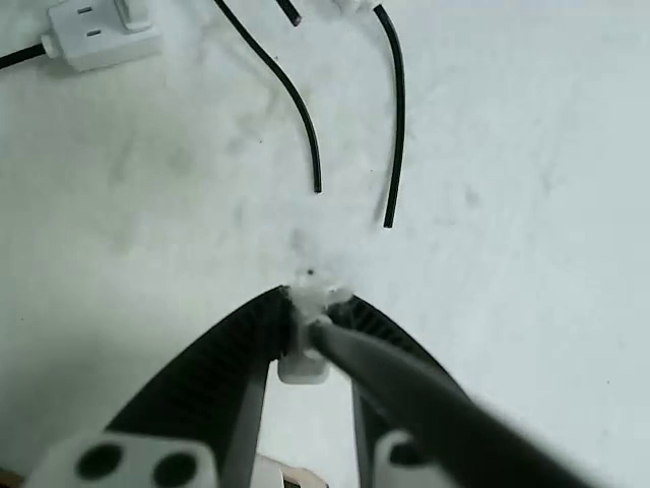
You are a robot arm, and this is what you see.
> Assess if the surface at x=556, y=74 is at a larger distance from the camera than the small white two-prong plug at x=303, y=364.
yep
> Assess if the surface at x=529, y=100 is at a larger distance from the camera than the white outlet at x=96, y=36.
yep
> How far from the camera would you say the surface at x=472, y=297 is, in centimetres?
about 27.1 centimetres
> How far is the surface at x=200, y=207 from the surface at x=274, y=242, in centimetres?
about 4.5 centimetres
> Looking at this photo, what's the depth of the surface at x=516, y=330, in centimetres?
about 27.3 centimetres
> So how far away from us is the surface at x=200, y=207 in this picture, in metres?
about 0.252 metres
